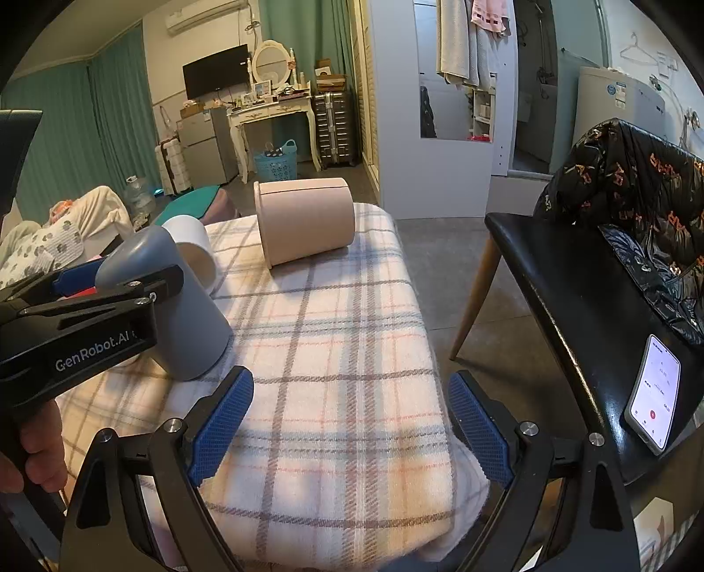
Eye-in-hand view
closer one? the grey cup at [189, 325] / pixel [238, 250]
the grey cup at [189, 325]
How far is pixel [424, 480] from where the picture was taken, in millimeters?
roughly 116 millimeters
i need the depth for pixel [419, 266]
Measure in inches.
roughly 43.5 inches
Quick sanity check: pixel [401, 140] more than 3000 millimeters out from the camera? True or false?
false
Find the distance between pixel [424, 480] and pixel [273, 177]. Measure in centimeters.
roughly 206.4 centimeters
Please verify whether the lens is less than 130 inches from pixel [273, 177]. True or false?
true
